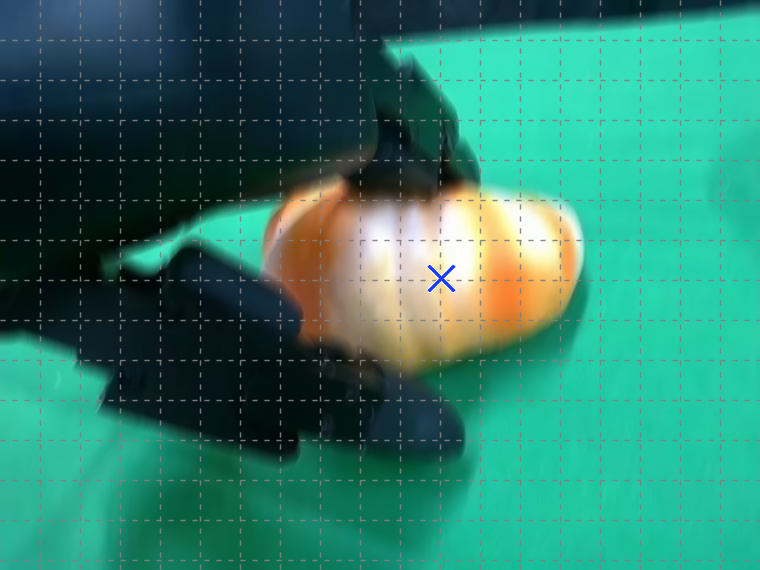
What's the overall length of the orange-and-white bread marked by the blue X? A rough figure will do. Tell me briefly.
Approximately 0.09 meters.
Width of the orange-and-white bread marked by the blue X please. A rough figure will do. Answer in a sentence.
I'd say 0.05 meters.
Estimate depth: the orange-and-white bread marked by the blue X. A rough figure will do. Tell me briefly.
Depth: 0.12 meters.
